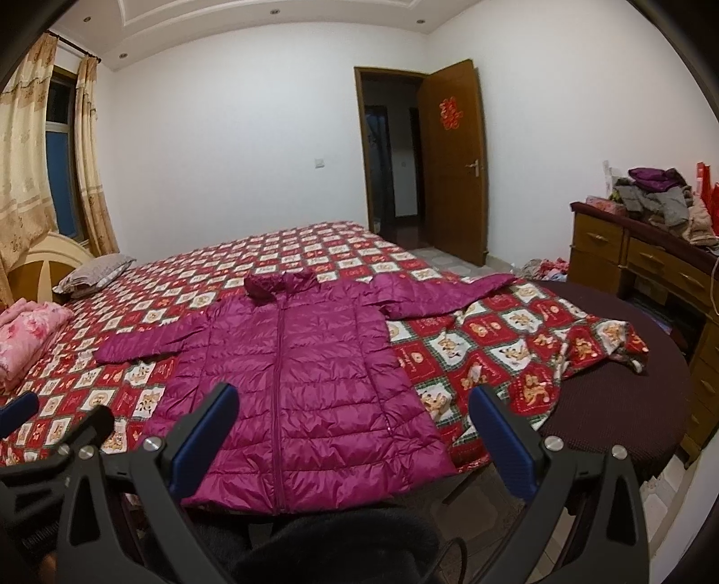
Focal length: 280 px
Prompt: Point to the jacket.
Response: (305, 386)

Prompt: The open door at (454, 162) is how far from the spot at pixel (208, 512), in m?
Response: Around 2.85 metres, point to point.

Prompt: Next, the distance between the spot at pixel (385, 234) and the spot at pixel (298, 299). (Unit: m)
Response: approx 3.19 metres

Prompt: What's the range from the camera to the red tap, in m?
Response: I can't spot any red tap.

Prompt: Estimate the camera's range to the spot at pixel (421, 252). (Unit: m)
Response: Close to 2.98 metres.

